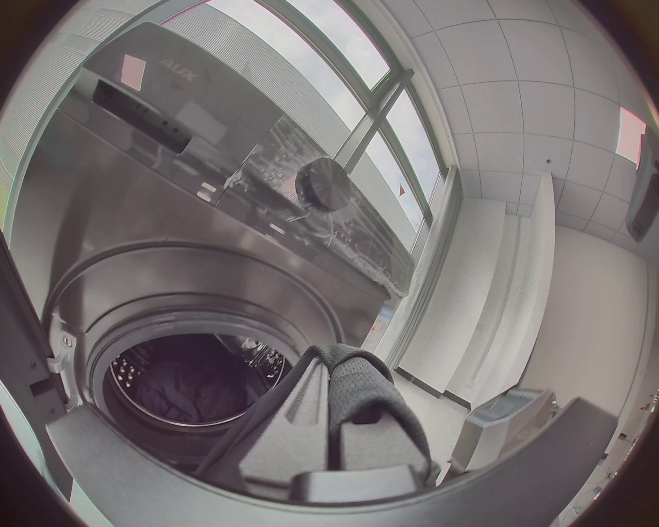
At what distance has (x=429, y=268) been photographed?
170.2 centimetres

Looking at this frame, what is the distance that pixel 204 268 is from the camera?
5.70 inches

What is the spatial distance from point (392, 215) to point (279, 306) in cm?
152.4

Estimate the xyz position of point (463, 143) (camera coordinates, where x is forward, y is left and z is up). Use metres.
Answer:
(1.369, -1.388, 1.234)

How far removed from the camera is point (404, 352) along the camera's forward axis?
6.144 ft

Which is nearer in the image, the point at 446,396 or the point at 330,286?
the point at 330,286

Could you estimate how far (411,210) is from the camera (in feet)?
5.50

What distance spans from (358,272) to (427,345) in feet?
6.79

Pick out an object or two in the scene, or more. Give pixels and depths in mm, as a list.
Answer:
- cloth [360,378]: 63 mm

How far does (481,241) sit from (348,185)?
7.811 ft

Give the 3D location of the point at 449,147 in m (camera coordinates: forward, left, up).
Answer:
(1.517, -1.304, 1.247)

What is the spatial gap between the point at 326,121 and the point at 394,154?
643mm

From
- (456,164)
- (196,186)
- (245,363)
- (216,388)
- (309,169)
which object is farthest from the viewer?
(456,164)

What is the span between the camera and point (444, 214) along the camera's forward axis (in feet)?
5.51

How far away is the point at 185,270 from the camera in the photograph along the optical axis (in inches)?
5.30

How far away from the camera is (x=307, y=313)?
23.1 centimetres

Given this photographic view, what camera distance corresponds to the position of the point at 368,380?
61 mm

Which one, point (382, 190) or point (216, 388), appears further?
point (382, 190)
